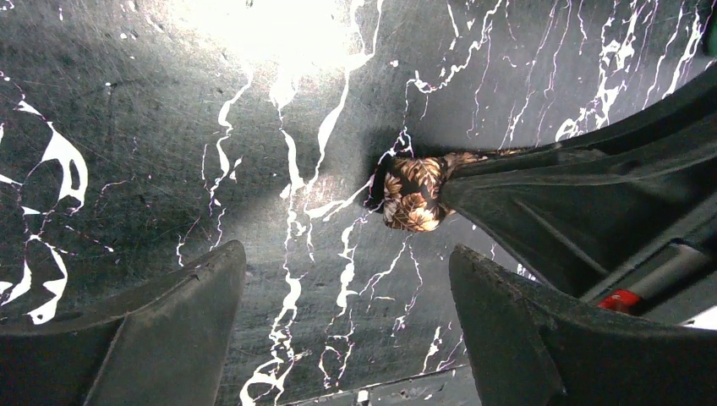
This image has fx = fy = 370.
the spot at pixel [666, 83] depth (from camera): 317 millimeters
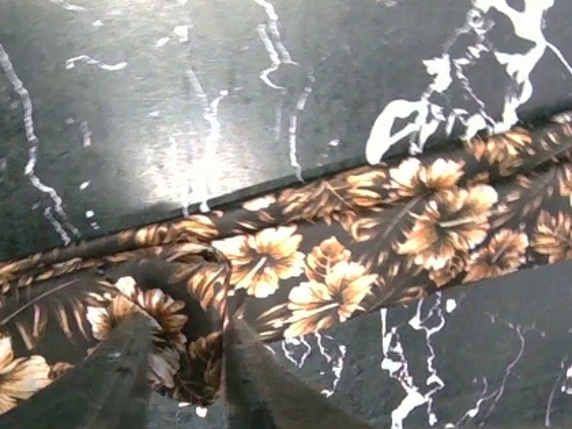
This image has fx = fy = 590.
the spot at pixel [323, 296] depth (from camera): 171 millimeters
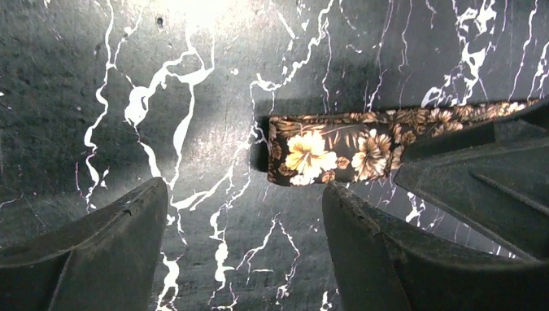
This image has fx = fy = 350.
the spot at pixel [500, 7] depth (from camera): 284 millimeters
